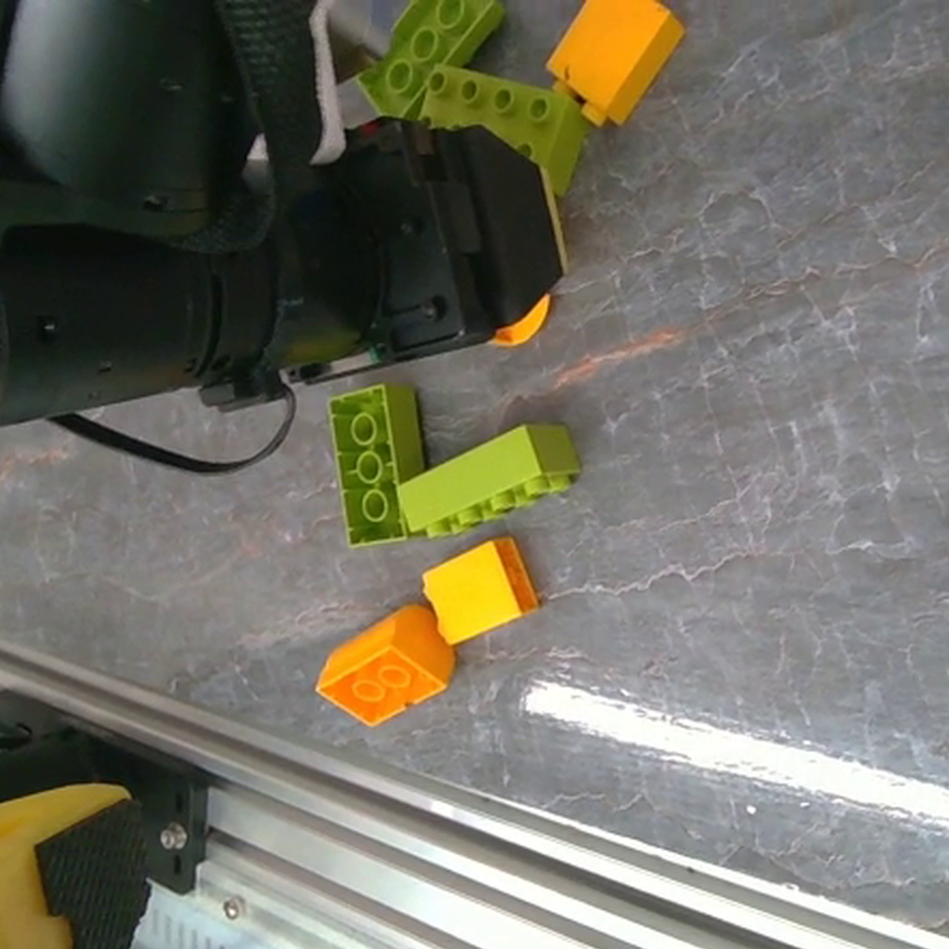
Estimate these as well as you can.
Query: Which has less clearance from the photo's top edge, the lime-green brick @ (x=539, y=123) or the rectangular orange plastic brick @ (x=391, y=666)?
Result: The lime-green brick
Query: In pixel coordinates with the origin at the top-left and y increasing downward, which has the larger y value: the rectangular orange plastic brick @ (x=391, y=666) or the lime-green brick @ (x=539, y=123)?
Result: The rectangular orange plastic brick
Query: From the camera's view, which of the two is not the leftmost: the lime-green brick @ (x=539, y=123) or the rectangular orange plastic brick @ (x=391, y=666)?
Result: The lime-green brick
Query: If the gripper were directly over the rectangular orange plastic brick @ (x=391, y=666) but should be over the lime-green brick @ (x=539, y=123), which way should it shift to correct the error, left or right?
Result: Right
